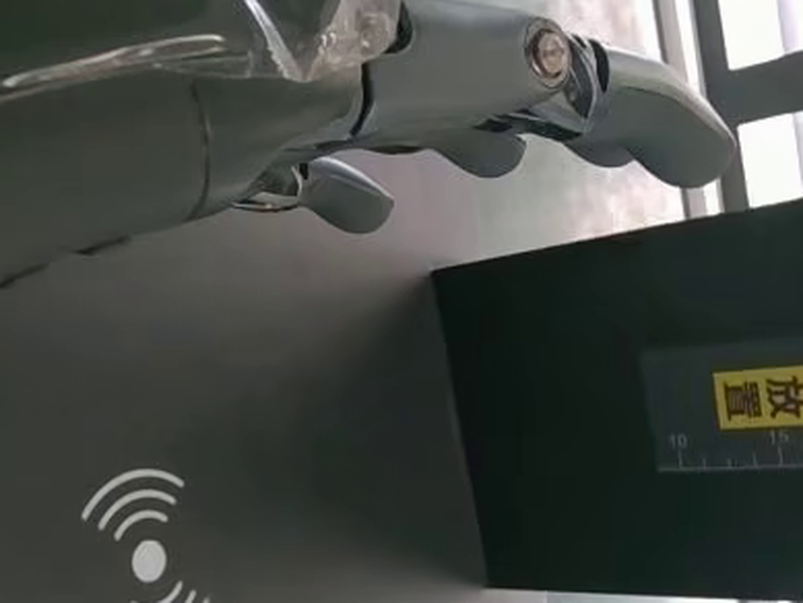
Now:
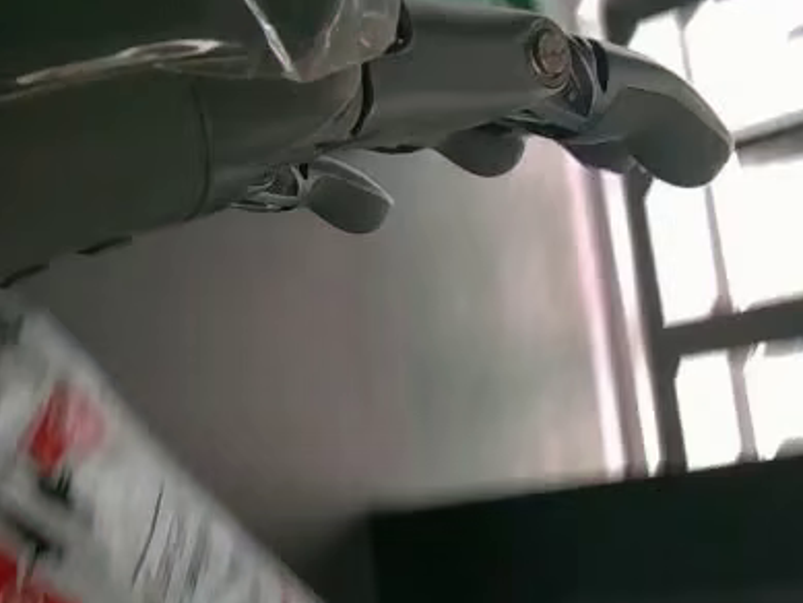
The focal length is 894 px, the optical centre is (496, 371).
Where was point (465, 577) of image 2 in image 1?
[538, 334]
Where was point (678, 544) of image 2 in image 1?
[764, 287]
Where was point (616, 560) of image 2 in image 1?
[697, 308]
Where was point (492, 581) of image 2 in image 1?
[566, 337]
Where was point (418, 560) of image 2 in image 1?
[487, 320]
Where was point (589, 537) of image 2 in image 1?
[667, 286]
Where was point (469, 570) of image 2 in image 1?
[542, 328]
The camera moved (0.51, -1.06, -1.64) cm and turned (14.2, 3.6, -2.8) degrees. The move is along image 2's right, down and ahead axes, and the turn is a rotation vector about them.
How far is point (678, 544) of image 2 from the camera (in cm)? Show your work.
Same point in image 1: (764, 287)
Lens distortion: small
Without the rotation = (764, 287) rotated by (-14.2, -3.6, 2.8) degrees = (704, 521)
Parallax in x = 704 - 678 = 26 px
Pixels from centre = 704 - 496 = 208 px
Depth = (focal length · move right - pixels from centre · move ahead) / parallax = (894 · 0.51 - 208 · (-1.64)) / 26 = (455.94 - (-341.12)) / 26 = 797.06 / 26 = 30.7 cm
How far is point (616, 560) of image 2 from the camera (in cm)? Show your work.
Same point in image 1: (697, 308)
Lens distortion: small
Without the rotation = (697, 308) rotated by (-14.2, -3.6, 2.8) degrees = (638, 539)
Parallax in x = 638 - 616 = 22 px
Pixels from centre = 638 - 496 = 142 px
Depth = (focal length · move right - pixels from centre · move ahead) / parallax = (894 · 0.51 - 142 · (-1.64)) / 22 = (455.94 - (-232.88)) / 22 = 688.82 / 22 = 31.3 cm
